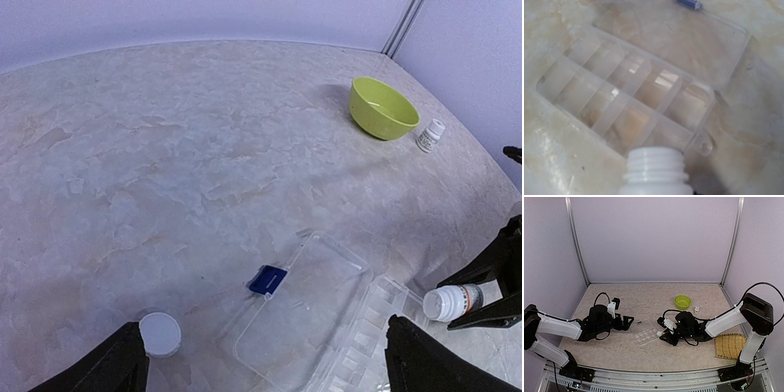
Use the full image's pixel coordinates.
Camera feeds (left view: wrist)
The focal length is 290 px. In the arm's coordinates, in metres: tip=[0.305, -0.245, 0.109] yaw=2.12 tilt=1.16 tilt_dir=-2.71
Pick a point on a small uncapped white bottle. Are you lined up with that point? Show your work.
Small uncapped white bottle: pixel (453, 302)
Where the gripper would land if it went straight down: (225, 365)
Offset right in the picture ~ 0.177 m
Offset up in the picture ~ 0.030 m
Picture right, in the arm's axes = (cos(yaw), sin(yaw)) = (cos(2.12), sin(2.12)) = (-0.522, 0.853)
Picture up, in the arm's axes = (-sin(yaw), cos(yaw)) = (-0.853, -0.522)
Move = offset right * picture right + offset up * picture up = 0.177 * (-0.522, 0.853) + 0.030 * (-0.853, -0.522) = (-0.118, 0.135) m
New position = tip + move = (0.305, -0.245) + (-0.118, 0.135) = (0.187, -0.110) m
Length of the move = sqrt((-0.118)**2 + 0.135**2) = 0.179 m
Lined up (within 0.02 m)? 0.179 >= 0.02, so no
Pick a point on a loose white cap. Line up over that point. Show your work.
Loose white cap: pixel (160, 333)
Where the gripper would land if it went straight down: (225, 365)
Offset right in the picture ~ -0.044 m
Offset up in the picture ~ 0.015 m
Picture right, in the arm's axes = (cos(yaw), sin(yaw)) = (cos(2.12), sin(2.12)) = (-0.522, 0.853)
Picture up, in the arm's axes = (-sin(yaw), cos(yaw)) = (-0.853, -0.522)
Move = offset right * picture right + offset up * picture up = -0.044 * (-0.522, 0.853) + 0.015 * (-0.853, -0.522) = (0.010, -0.045) m
New position = tip + move = (0.305, -0.245) + (0.010, -0.045) = (0.315, -0.290) m
Length of the move = sqrt(0.010**2 + (-0.045)**2) = 0.046 m
Lined up before moving (within 0.02 m)? 0.046 >= 0.02, so no
